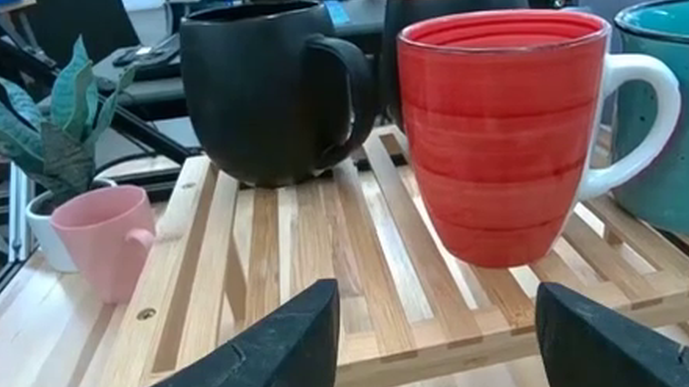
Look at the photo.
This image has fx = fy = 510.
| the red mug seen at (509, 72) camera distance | 7.3 in |
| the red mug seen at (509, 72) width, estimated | 4.7 in |
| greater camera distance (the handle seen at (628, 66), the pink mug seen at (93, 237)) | the pink mug |
